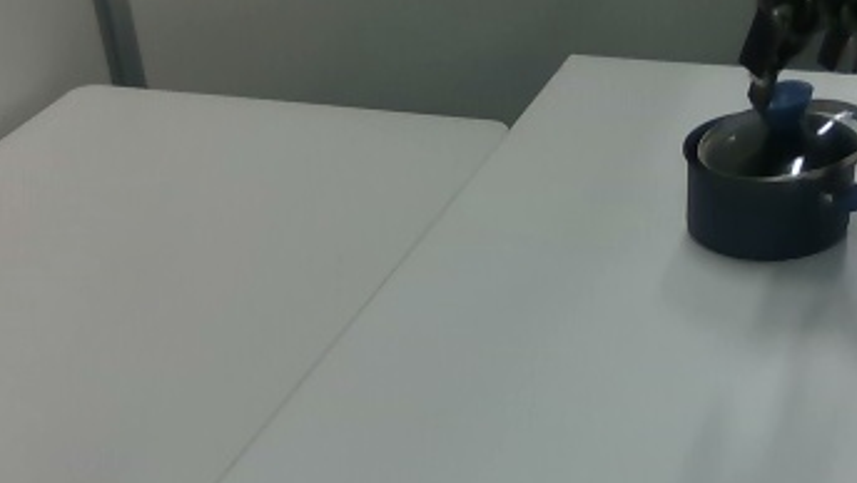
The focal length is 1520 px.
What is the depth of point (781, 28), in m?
1.279
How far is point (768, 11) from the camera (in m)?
1.280
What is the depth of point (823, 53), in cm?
140.1
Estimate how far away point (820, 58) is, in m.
1.407
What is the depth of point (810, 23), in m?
1.305
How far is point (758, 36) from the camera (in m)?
1.295
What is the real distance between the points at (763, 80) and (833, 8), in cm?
8.3
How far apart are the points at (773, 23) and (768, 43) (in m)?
0.018
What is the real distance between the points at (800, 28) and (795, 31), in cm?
0.6
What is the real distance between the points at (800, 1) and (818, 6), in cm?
2.3
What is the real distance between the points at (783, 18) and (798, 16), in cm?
2.4
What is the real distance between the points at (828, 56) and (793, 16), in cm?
12.0
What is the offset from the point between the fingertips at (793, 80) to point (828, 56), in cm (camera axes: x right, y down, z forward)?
3.4, -2.5, 1.0
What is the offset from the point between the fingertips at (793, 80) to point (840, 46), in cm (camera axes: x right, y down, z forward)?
4.1, -3.0, -0.7
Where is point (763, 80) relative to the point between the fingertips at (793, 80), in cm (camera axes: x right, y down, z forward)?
-3.7, 1.3, -5.2
